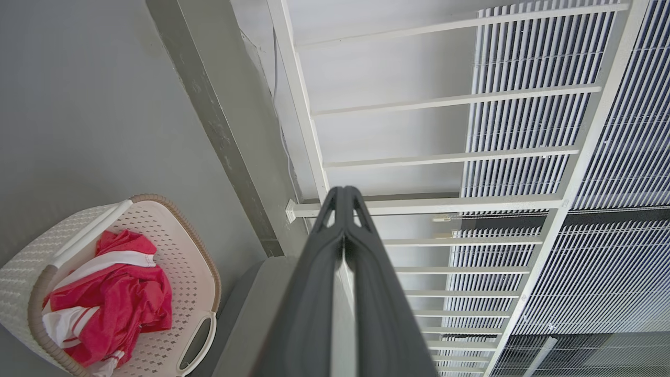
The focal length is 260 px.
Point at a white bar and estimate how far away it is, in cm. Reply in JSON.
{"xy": [584, 88], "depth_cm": 62.3}
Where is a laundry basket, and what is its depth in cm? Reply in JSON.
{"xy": [145, 215], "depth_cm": 41.3}
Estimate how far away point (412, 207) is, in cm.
93.2
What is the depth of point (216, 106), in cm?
64.1
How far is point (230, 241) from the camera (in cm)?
75.8
